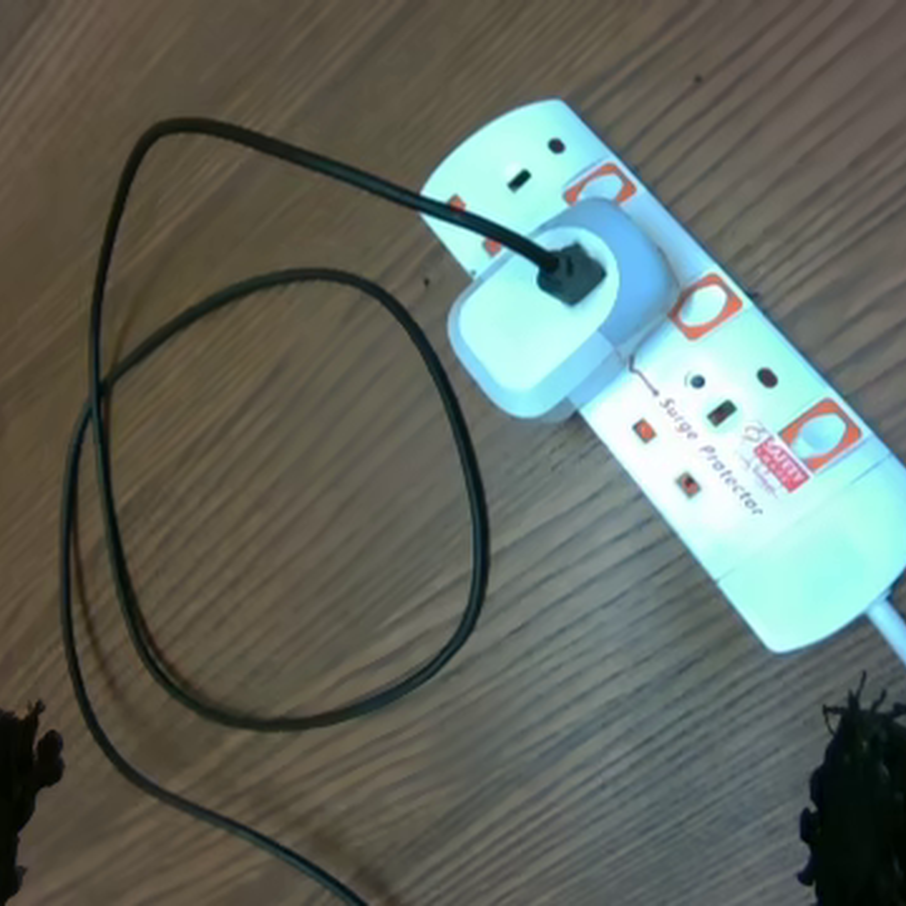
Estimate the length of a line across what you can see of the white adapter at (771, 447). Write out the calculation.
Real span ≈ 6.5 cm
Edge pixels: (679, 535), (832, 389)
Span in pixels = √((832 - 679)² + (535 - 389)²) = 211 px
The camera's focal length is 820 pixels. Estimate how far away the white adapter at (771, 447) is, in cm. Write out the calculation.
Depth = focal length · real span / span in pixels = 820 · 6.5 / 211 = 25.3 cm
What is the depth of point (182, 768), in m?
0.368
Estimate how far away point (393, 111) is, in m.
0.344
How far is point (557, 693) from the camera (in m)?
0.301
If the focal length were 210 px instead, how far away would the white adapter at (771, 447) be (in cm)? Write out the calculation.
Depth = focal length · real span / span in pixels = 210 · 6.5 / 211 = 6.5 cm
